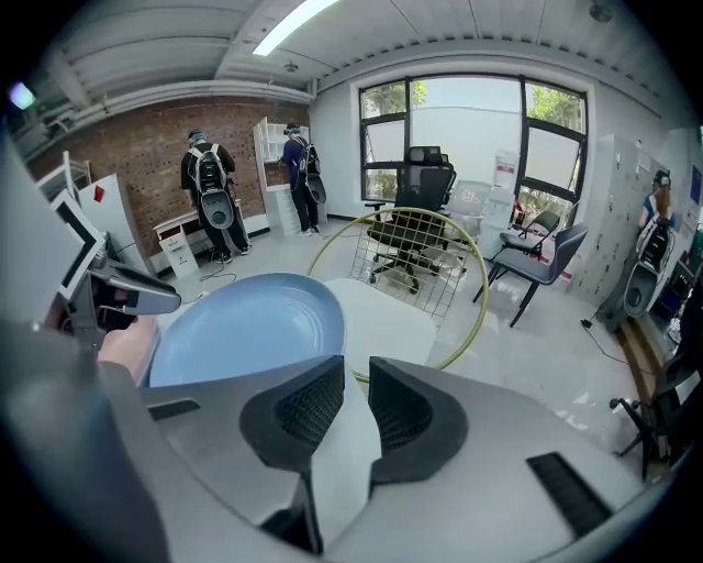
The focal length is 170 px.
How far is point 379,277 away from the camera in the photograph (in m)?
1.442

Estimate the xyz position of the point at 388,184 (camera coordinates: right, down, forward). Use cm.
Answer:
(62.1, -163.1, 274.7)

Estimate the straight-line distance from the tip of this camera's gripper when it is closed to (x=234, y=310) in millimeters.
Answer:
147

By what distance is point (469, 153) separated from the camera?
1707 mm

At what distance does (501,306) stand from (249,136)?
13.173 feet

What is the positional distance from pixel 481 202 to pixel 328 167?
2.820m

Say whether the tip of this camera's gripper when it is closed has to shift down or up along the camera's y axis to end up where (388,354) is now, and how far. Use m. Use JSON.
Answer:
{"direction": "down", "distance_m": 0.137}

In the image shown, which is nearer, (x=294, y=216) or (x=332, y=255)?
(x=332, y=255)

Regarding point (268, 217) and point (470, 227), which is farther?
point (268, 217)

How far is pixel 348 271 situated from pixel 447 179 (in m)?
1.185

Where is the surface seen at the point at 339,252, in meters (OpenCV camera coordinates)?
(-0.166, -0.276, 1.998)

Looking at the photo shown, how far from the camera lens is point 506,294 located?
3.972 feet

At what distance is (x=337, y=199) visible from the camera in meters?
3.246

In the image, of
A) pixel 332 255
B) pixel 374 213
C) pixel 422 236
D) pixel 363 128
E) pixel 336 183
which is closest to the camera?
pixel 374 213

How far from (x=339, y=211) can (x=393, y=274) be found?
7.814 feet

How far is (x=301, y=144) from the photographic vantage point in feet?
6.315

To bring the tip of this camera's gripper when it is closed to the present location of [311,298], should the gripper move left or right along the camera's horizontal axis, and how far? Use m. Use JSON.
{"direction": "left", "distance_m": 0.054}

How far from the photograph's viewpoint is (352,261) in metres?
1.785

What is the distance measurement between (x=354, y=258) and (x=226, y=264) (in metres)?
1.634

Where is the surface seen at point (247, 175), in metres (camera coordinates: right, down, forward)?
(-1.787, -1.682, 2.290)

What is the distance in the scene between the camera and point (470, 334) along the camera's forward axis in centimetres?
29.8

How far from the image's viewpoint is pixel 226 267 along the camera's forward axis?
175.6 centimetres

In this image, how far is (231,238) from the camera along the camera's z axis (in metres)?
1.838

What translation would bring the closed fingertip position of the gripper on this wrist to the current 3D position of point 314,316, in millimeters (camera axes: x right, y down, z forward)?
(-44, 1, 105)

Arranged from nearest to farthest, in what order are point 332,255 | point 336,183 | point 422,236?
point 422,236 < point 332,255 < point 336,183

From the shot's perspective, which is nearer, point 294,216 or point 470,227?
point 470,227

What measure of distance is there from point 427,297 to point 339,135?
10.259 feet
